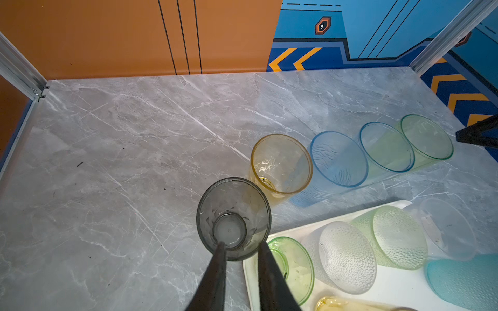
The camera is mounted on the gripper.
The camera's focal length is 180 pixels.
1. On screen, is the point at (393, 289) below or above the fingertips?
The point at (393, 289) appears below the fingertips in the shot.
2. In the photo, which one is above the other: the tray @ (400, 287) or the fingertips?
In the photo, the fingertips are above the tray @ (400, 287).
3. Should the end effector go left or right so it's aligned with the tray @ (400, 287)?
Right for the tray @ (400, 287).
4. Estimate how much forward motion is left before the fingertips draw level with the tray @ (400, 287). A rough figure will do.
About 4 in along the axis.
